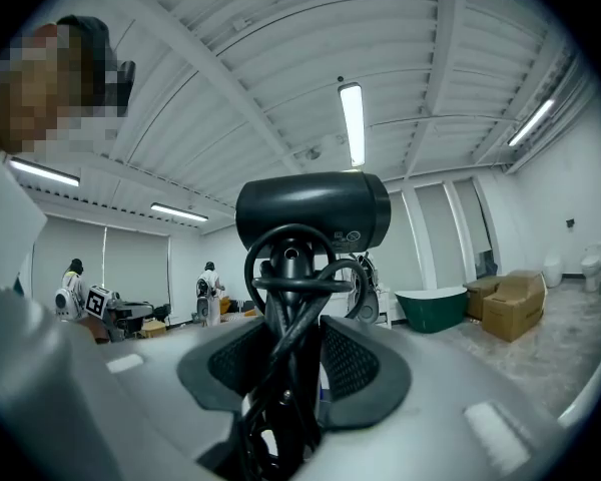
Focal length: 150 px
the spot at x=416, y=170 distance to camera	2.43 m.
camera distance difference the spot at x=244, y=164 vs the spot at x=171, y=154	0.62 m.
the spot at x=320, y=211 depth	0.10 m.
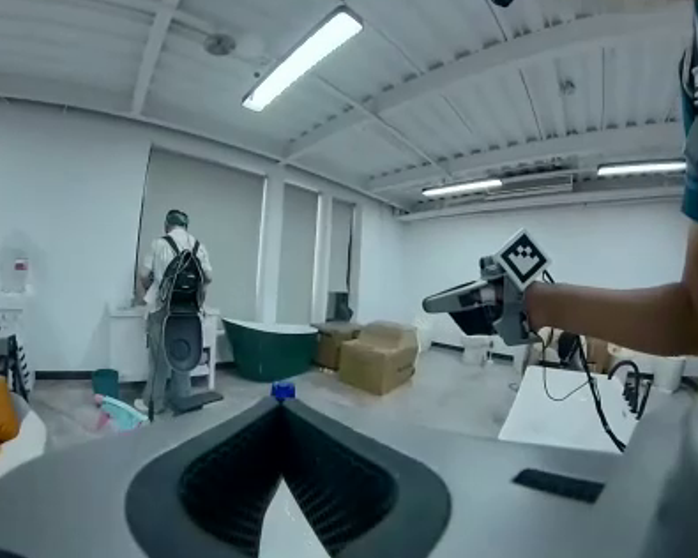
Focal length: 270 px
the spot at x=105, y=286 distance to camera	1.95 m.
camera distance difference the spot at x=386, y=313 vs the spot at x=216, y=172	2.49 m.
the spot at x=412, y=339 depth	3.34 m.
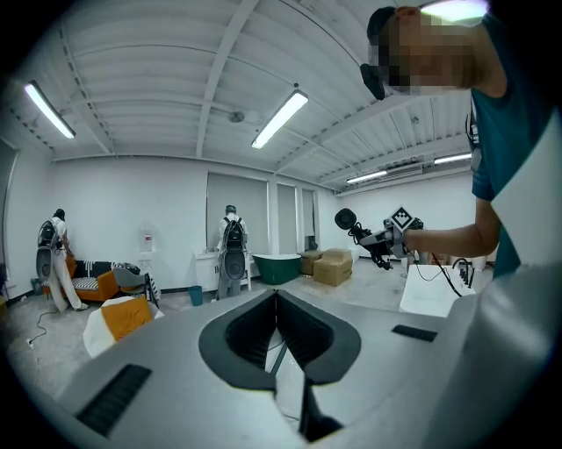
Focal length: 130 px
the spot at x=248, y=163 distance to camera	2.91 m.
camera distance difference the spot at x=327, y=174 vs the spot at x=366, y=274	1.01 m.
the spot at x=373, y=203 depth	4.15 m.
